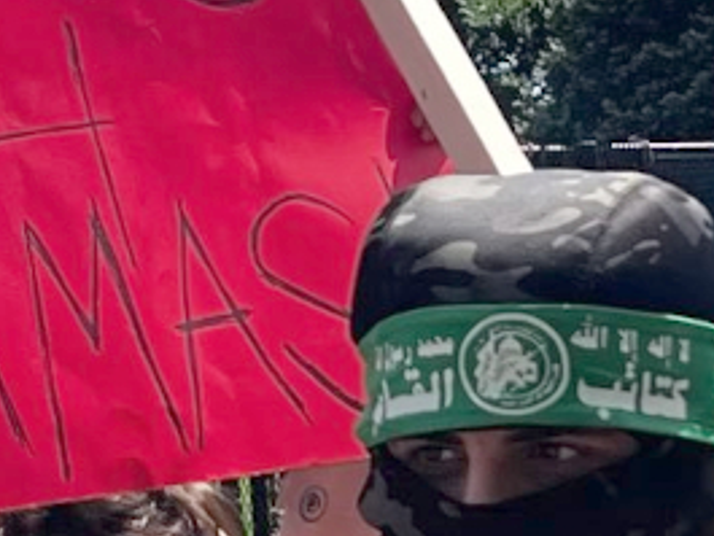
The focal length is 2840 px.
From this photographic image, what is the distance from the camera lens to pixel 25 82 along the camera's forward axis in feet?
10.6

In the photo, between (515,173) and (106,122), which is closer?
(515,173)

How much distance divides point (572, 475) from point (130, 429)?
1225mm

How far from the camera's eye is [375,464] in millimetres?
2039

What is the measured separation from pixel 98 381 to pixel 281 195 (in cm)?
33

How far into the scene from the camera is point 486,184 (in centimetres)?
204

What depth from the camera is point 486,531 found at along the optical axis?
6.42 feet

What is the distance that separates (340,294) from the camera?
328cm

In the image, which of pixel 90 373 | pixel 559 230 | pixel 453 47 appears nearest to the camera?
pixel 559 230

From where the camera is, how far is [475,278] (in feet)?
6.42

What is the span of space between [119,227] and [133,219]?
0.02 metres

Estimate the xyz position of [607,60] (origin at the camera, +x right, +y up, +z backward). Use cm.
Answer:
(339, 282, -3954)

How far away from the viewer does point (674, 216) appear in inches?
79.5

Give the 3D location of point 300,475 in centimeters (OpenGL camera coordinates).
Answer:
(-7, -25, -346)

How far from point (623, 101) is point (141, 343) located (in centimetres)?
3619

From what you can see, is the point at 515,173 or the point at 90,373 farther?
the point at 90,373

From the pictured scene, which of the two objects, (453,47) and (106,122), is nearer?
(453,47)

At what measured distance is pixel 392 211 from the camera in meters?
2.05

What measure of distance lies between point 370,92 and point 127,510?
620 millimetres

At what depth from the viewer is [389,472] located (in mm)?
2012

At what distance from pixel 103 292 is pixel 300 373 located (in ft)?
0.80

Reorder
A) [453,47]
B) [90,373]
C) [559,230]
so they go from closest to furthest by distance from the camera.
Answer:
1. [559,230]
2. [453,47]
3. [90,373]

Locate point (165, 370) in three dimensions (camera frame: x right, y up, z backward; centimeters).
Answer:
(-21, -11, -318)
